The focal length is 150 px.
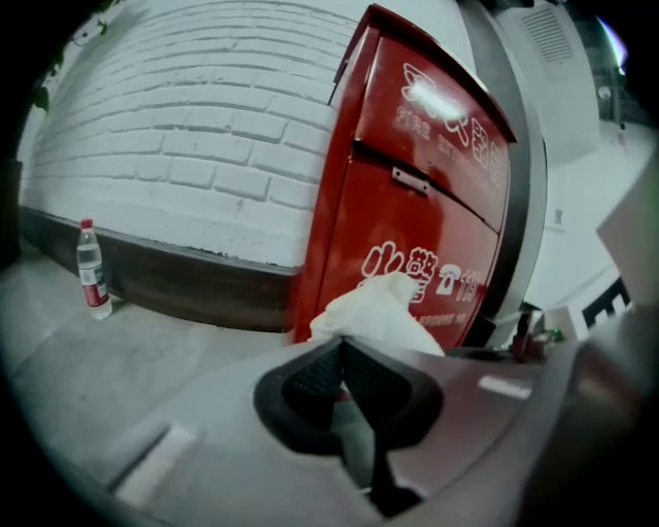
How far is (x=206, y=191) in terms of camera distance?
256 mm

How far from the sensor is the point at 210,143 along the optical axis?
0.230m

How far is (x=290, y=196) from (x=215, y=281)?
0.244 m

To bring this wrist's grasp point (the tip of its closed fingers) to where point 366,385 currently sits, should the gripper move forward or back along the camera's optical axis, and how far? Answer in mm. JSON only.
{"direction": "back", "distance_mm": 30}

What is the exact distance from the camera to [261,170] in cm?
27.8

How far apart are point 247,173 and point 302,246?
0.197m

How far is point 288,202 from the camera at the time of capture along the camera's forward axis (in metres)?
0.310

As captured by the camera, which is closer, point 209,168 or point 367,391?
point 367,391

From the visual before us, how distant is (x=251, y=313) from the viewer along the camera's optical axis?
32.3 cm

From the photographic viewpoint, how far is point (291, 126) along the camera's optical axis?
0.873 ft

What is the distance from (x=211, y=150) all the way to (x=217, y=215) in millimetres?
146

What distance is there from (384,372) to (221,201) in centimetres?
37.9

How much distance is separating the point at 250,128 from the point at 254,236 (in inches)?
9.41

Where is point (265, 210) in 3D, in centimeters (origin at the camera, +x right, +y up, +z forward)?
(-14.6, 10.8, 30.1)

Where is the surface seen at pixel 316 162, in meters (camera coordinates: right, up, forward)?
(-0.039, 0.216, 0.301)

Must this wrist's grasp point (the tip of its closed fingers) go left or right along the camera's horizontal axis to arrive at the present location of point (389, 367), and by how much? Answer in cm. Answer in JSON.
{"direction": "right", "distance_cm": 1.9}

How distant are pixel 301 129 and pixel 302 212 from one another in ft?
0.619

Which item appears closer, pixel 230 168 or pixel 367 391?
pixel 367 391

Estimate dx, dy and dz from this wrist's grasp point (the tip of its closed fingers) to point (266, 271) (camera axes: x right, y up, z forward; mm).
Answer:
(-153, 33, 202)

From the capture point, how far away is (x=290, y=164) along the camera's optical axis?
0.951 ft

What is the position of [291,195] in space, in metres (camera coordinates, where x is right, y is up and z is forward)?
(-0.091, 0.141, 0.308)

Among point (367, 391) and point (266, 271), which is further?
point (266, 271)

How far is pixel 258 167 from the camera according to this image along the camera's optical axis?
0.902ft

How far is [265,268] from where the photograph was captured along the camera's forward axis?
1.036 ft

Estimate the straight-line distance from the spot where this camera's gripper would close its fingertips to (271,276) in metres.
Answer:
0.253
